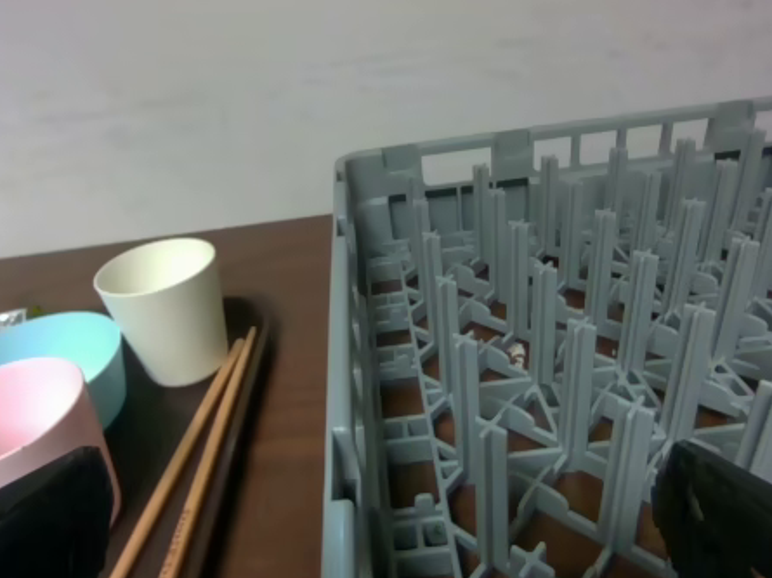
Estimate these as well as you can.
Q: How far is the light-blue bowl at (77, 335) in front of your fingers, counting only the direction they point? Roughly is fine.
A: Roughly 10 in.
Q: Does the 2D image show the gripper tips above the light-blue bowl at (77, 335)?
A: No.
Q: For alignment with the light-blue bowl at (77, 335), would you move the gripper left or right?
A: Left.
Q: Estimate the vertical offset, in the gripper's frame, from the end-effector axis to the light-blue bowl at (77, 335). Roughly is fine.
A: Down by 5 in.
